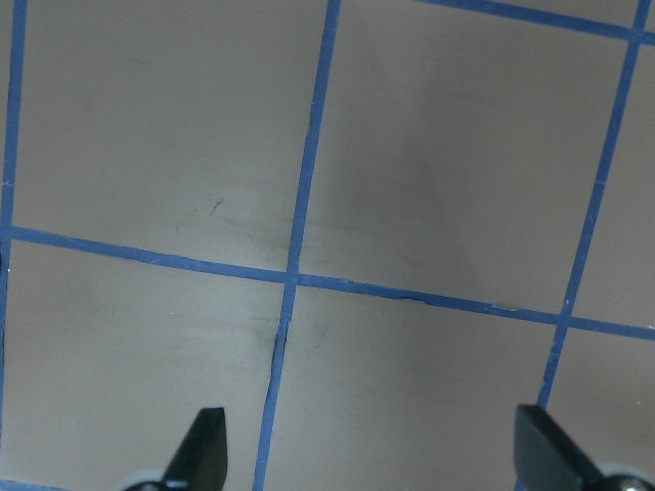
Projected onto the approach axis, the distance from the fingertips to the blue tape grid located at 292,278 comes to 25 centimetres.
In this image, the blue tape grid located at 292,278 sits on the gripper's left.
